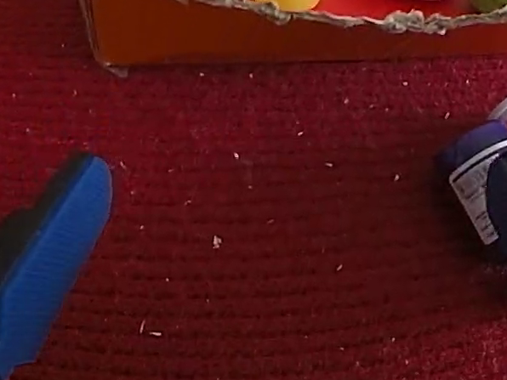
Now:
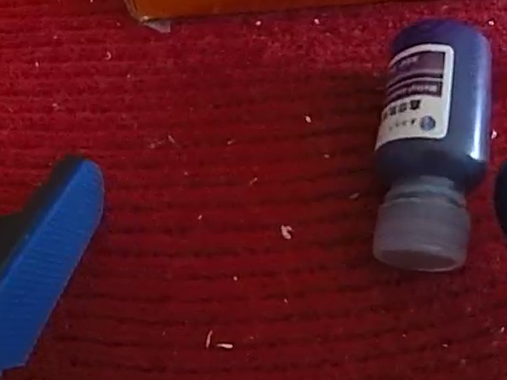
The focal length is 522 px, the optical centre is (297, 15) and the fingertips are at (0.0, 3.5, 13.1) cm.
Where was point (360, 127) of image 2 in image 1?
[281, 165]
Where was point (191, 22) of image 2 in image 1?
[145, 70]
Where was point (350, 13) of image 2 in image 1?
[279, 70]
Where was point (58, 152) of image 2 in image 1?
[28, 168]
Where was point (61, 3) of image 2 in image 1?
[37, 45]
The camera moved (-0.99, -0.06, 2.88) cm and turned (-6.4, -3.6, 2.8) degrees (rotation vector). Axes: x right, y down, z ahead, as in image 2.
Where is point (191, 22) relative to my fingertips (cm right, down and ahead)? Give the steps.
In image 1: (145, 70)
Lens distortion: small
Corrected for the turn = (145, 70) rotated by (6.4, 3.6, -2.8) degrees = (182, 17)
Shift in x = 182 - 191 = -9 px, too small to triangulate
Depth ~ 15.4 cm
Right of the camera = (x - centre x) * depth / focal length = (191 - 297) * 15.4 / 522 = -3.1 cm
Down from the camera = (y - centre y) * depth / focal length = (22 - 15) * 15.4 / 522 = 0.2 cm
Offset = (right, down, depth) - fingertips = (-3.1, 0.2, 15.4) - (0.0, 3.5, 13.1) = (-3.1, -3.3, 2.3) cm
Between the fingers? no
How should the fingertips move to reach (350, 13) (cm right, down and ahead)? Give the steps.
In image 1: (279, 70)
Lens distortion: small
Corrected for the turn = (279, 70) rotated by (6.4, 3.6, -2.8) degrees = (313, 11)
Shift in x = 313 - 350 = -37 px
Pixels from centre = 313 - 297 = 16 px
Depth = (focal length * move right - pixels from centre * move ahead) / shift = (522 * (-0.99) - 16 * 2.88) / (-37) = (-516.78 - 46.08) / (-37) = -562.86 / (-37) = 15.2 cm
Right of the camera = (x - centre x) * depth / focal length = (350 - 297) * 15.2 / 522 = 1.5 cm
Down from the camera = (y - centre y) * depth / focal length = (13 - 15) * 15.2 / 522 = -0.1 cm
Offset = (right, down, depth) - fingertips = (1.5, -0.1, 15.2) - (0.0, 3.5, 13.1) = (1.5, -3.6, 2.1) cm
Between the fingers? no
